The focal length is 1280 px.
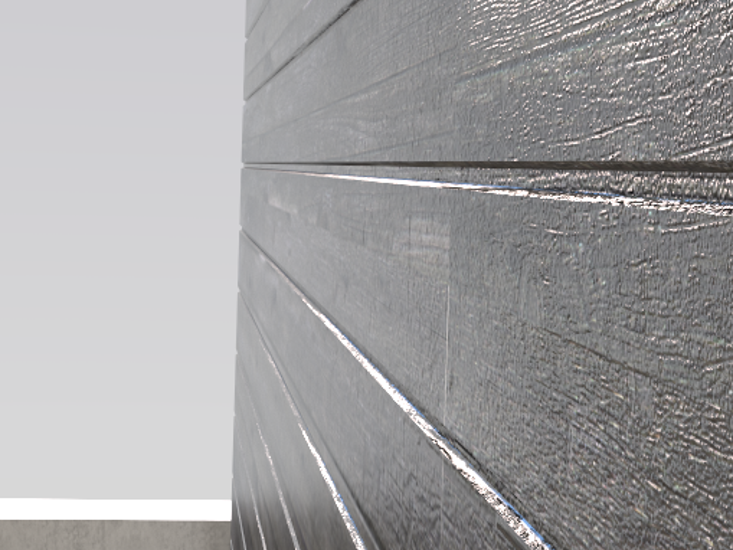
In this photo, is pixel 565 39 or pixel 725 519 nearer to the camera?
pixel 725 519

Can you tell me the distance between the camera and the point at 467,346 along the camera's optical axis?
1.88ft

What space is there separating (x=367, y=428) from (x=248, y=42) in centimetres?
166

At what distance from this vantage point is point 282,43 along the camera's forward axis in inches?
63.2

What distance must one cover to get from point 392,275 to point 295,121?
67 centimetres

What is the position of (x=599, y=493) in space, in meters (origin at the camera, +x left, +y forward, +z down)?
(-0.07, 0.40, 0.07)

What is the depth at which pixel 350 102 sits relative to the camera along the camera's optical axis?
0.97 meters

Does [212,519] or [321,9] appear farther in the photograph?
[212,519]

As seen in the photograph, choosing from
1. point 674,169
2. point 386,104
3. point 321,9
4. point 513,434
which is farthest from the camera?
point 321,9

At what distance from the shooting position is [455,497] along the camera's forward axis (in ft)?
1.95

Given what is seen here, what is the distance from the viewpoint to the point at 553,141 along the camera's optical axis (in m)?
0.45

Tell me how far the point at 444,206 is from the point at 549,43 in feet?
0.59

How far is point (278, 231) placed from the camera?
1.61 metres

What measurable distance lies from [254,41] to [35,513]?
4.92 feet

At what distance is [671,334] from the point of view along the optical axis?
13.5 inches

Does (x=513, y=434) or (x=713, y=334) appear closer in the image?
(x=713, y=334)

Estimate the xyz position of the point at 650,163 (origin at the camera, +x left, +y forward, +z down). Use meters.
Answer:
(-0.08, 0.36, -0.03)

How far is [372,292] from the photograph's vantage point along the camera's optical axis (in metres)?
0.84

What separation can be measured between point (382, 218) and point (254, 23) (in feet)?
5.06

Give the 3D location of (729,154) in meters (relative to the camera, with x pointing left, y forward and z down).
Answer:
(-0.09, 0.31, -0.03)

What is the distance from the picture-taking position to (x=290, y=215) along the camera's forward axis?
1451 mm

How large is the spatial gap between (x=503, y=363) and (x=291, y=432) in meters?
0.89

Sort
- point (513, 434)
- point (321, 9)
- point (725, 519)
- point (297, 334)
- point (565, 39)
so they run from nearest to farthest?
point (725, 519) < point (565, 39) < point (513, 434) < point (321, 9) < point (297, 334)
